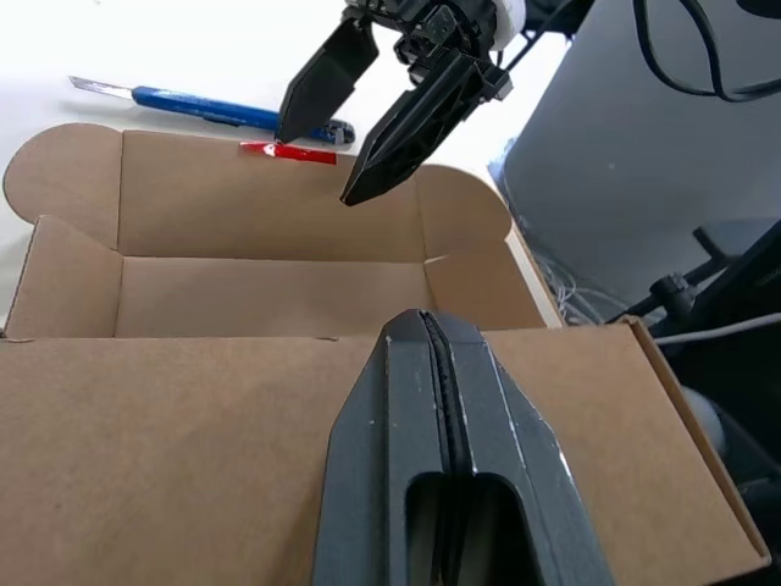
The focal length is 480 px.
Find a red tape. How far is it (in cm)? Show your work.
Location: (289, 151)
Endpoints: (239, 144), (336, 159)
Apparent size = sqrt((336 - 239)**2 + (159 - 144)**2) = 98 px
Actual size ~ 4.7 cm
Depth = focal length * actual size / apparent size = 480 * 4.7 / 98 = 23.0 cm
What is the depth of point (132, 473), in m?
0.081
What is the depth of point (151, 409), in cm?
8.9
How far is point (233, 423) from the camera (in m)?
0.088
